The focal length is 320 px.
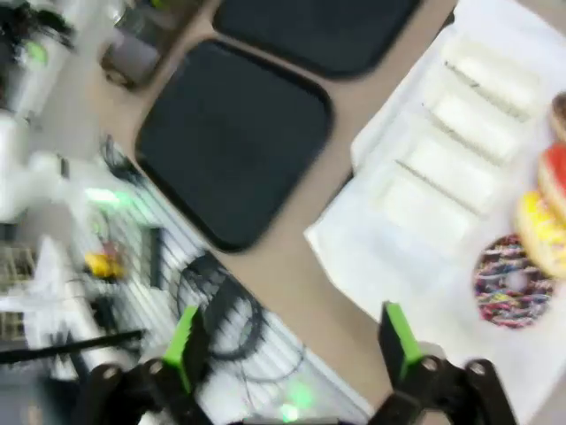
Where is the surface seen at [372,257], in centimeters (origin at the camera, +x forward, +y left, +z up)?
(33.5, -9.2, -4.1)

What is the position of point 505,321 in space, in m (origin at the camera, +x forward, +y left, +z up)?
(0.243, -0.206, -0.097)

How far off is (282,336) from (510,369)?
0.410 m

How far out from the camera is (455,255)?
0.301 m

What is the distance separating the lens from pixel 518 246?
9.71 inches

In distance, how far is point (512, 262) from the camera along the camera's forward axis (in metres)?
0.248

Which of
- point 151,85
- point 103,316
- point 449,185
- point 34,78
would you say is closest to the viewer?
point 449,185

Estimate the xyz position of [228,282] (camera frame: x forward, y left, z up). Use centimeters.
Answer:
(59.7, 11.2, -12.1)

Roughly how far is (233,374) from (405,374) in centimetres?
61.5

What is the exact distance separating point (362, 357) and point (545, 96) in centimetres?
37.2

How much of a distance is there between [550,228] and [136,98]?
2.225ft

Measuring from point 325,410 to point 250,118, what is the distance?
20.00 inches

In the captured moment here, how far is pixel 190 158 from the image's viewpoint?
0.480m

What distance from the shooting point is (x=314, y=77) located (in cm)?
40.4

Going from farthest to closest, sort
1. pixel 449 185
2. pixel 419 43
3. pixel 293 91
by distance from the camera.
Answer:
pixel 293 91 → pixel 419 43 → pixel 449 185

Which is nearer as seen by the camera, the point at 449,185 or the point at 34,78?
the point at 449,185

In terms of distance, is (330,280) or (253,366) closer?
(330,280)

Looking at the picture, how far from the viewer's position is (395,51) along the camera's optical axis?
0.356 metres

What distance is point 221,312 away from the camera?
60.9 centimetres

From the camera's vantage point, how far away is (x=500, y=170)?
0.922 ft

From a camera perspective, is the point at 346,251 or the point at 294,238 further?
the point at 294,238

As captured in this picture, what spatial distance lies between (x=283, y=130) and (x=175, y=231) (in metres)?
0.396

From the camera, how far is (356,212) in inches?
13.55
